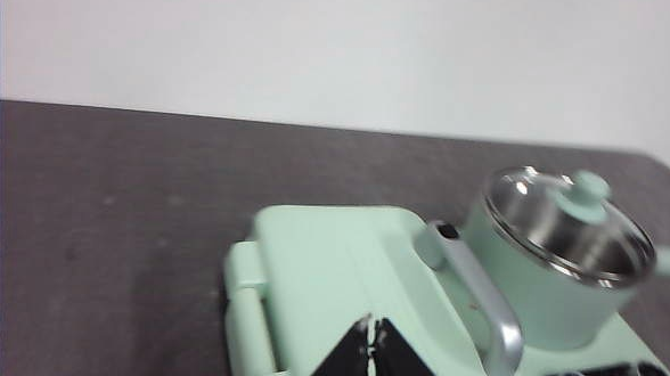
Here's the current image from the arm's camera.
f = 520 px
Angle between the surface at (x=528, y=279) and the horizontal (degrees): 88
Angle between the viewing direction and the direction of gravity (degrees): 57
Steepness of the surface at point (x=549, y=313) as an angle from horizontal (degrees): 87
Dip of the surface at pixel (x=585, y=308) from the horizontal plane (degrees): 87
